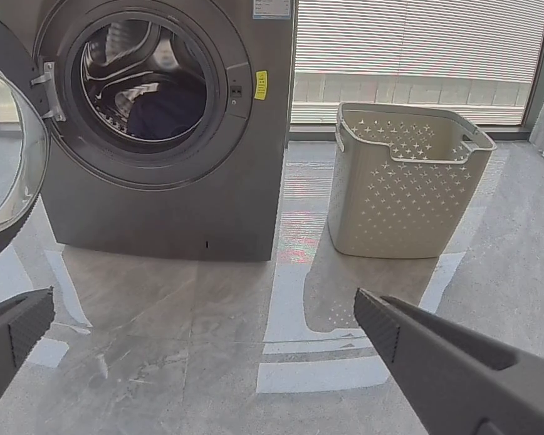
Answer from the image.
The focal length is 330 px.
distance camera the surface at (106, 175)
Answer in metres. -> From where the picture was taken, the surface at (106, 175) is about 0.66 m away.
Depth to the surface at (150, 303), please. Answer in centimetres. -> From where the picture was taken, the surface at (150, 303) is about 74 cm away.
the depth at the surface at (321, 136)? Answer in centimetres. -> From the lens, the surface at (321, 136) is about 144 cm away.
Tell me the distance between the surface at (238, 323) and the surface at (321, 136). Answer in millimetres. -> The 3D distance between the surface at (238, 323) and the surface at (321, 136) comes to 962 mm.
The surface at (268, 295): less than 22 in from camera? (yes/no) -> no
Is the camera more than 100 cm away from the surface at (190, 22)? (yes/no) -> no
